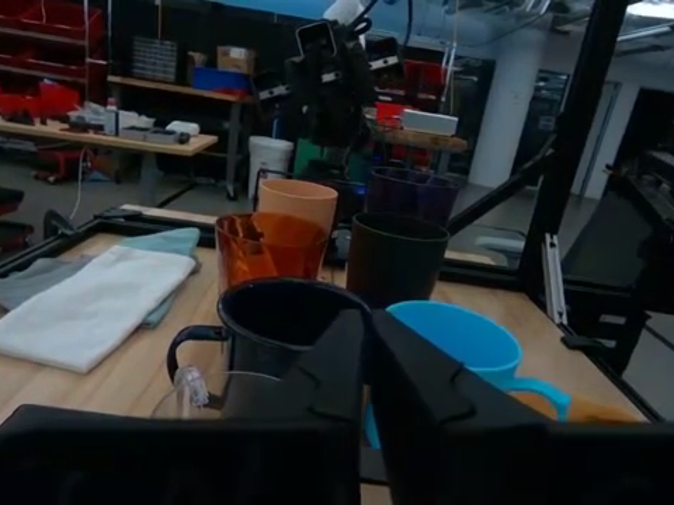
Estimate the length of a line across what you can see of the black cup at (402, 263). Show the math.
True size: about 7.1 cm
Edges: (348, 256), (440, 268)
Apparent size = sqrt((440 - 348)^2 + (268 - 256)^2) = 93 px
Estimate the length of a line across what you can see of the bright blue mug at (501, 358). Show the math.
True size: about 10.3 cm
Edges: (418, 301), (569, 405)
Apparent size = sqrt((569 - 418)^2 + (405 - 301)^2) = 183 px
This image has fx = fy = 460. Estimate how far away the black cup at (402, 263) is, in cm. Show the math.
Distance = focal length * true size / apparent size = 460 * 7.1 / 93 = 35.1 cm
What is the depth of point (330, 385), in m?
0.07
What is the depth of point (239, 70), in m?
4.33
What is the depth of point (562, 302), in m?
0.70
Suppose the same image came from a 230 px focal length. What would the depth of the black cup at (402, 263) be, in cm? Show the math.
Distance = focal length * true size / apparent size = 230 * 7.1 / 93 = 17.6 cm
